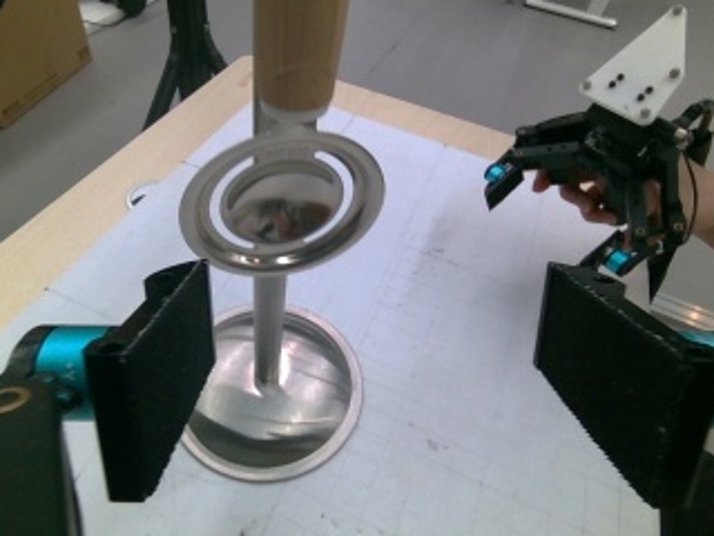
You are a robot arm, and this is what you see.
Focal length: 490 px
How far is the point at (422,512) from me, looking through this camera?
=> The point at (422,512) sits about 0.33 meters away.
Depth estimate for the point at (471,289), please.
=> Approximately 0.47 meters.
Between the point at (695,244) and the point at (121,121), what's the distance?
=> That's roughly 1.91 meters.
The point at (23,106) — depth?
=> Depth: 1.51 meters.
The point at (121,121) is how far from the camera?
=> That's 1.57 meters.
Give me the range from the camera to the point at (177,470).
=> Close to 0.32 meters.
